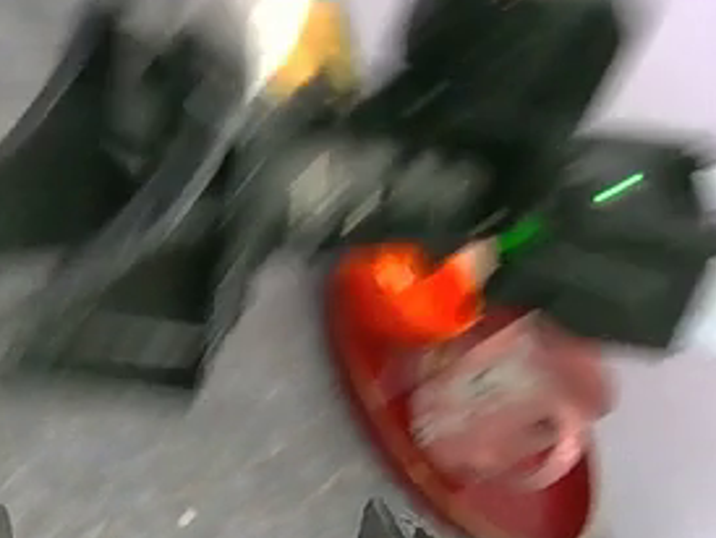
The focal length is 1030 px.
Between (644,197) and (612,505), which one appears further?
(612,505)

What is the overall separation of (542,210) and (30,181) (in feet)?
0.586

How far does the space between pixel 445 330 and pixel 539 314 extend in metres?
0.368

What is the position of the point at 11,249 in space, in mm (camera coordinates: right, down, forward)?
(-125, -8, 362)

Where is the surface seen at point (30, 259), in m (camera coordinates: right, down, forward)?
(-0.121, -0.004, 0.369)

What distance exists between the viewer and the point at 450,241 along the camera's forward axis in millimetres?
377

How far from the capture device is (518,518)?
0.790 m

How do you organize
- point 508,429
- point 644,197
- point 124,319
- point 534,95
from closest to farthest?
point 124,319
point 534,95
point 644,197
point 508,429

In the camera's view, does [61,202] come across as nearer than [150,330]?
No

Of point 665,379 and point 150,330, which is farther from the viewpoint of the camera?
point 665,379

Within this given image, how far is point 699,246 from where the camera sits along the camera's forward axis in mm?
368

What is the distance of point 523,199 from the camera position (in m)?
0.377

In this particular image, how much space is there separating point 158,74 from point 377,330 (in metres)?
0.429

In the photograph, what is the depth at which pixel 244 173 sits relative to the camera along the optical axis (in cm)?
28.7

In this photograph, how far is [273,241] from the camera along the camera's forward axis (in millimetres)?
318

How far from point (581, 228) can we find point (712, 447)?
599 millimetres

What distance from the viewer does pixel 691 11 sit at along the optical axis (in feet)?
3.004

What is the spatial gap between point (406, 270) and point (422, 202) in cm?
44.3

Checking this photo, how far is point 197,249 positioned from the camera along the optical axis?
0.300 m

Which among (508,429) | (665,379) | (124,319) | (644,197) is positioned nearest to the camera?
(124,319)

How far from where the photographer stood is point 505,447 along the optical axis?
0.721m

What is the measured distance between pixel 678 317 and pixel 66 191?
222 mm

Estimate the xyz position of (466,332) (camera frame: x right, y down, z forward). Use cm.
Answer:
(8.2, 5.1, 82.0)
